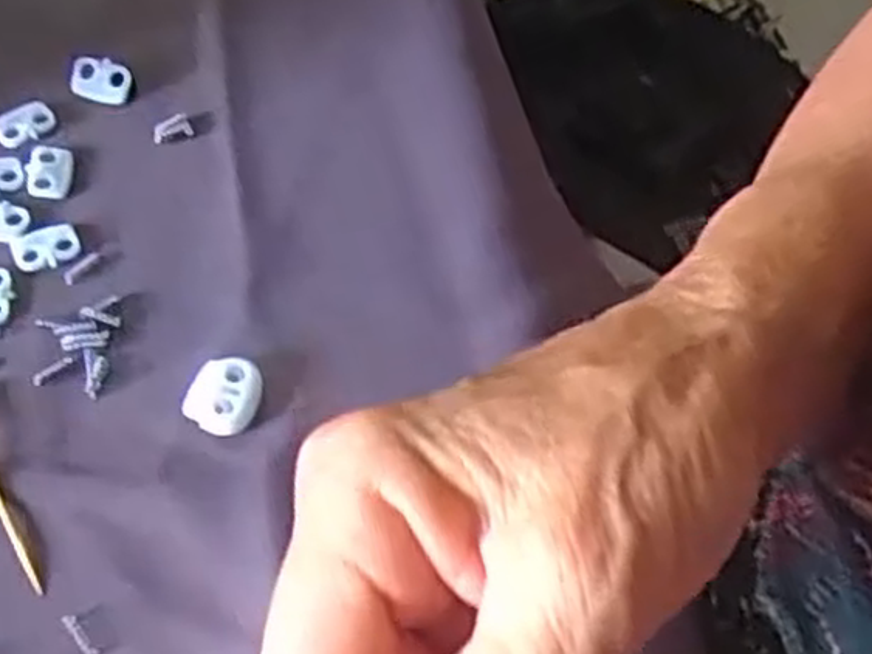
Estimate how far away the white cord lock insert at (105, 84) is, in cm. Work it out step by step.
Edges: (69, 81), (134, 81)
True span ≈ 2.0 cm
Span in the image = 134 - 69 = 65 px
Focal length ≈ 1110 px
Distance from the camera = focal length · true span / span in the image = 1110 · 2.0 / 65 = 34.2 cm
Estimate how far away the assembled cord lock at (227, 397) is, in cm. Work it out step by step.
Edges: (184, 397), (262, 396)
True span ≈ 2.1 cm
Span in the image = √((262 - 184)² + (397 - 396)²) = 78 px
Distance from the camera = focal length · true span / span in the image = 1110 · 2.1 / 78 = 29.9 cm
